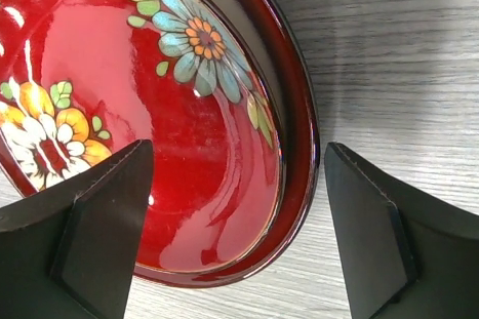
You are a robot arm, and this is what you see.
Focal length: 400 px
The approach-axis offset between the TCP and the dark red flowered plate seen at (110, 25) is 2 inches.
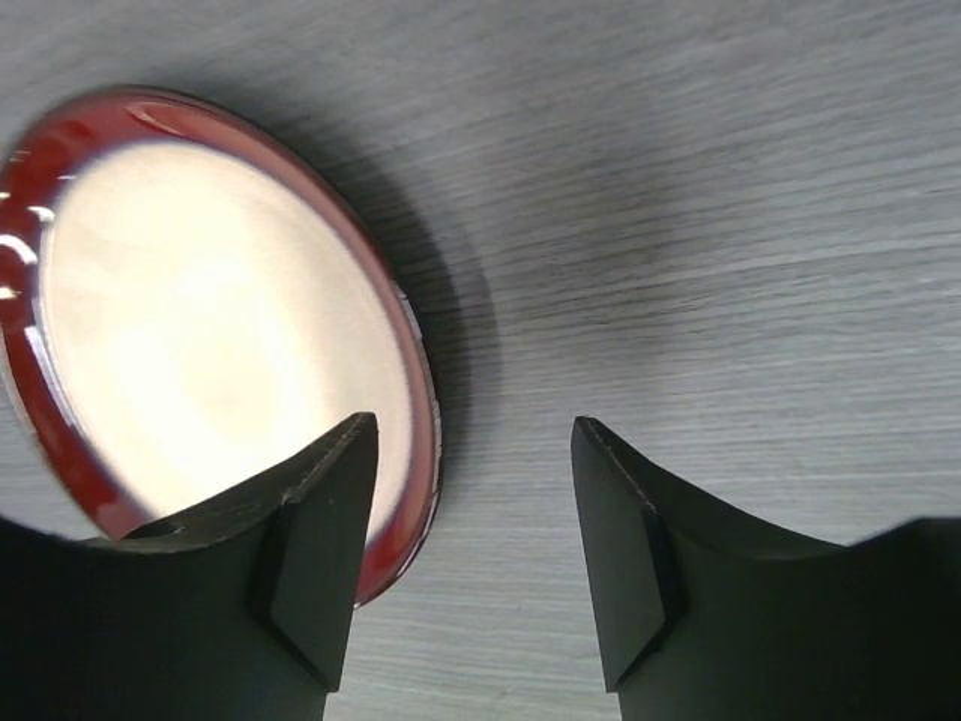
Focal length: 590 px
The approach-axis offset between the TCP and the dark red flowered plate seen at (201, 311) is 3 inches.
